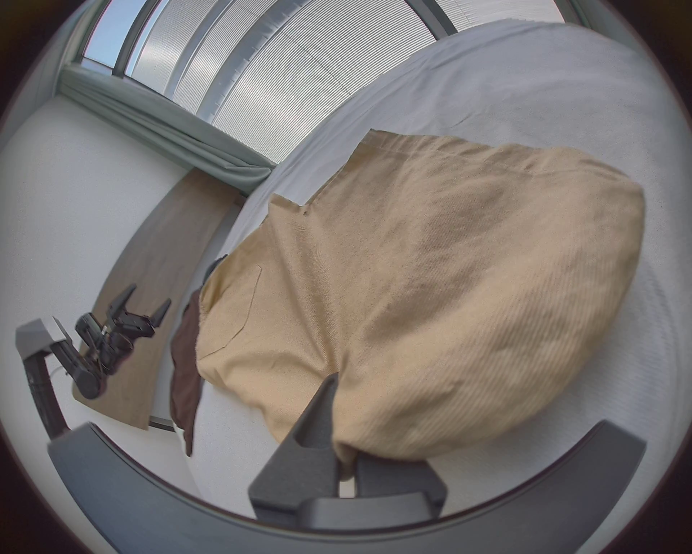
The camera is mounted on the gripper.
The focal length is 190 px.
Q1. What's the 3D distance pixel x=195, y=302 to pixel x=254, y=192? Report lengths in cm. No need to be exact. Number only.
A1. 94

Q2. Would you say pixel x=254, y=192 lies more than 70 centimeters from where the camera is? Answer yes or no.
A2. Yes

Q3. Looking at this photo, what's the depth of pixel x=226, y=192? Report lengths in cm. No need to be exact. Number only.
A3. 111

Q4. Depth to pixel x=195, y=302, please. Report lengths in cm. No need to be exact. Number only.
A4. 43

